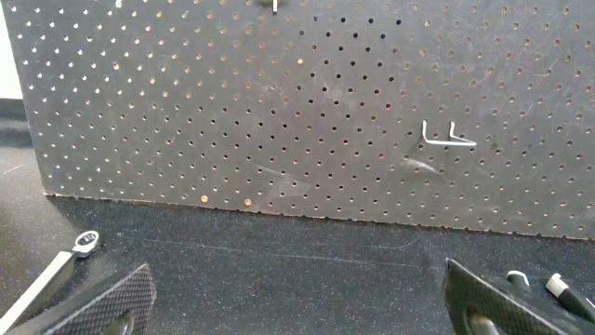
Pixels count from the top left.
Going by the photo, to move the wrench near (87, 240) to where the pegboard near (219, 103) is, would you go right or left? right
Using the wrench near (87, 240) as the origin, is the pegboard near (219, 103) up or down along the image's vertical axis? up
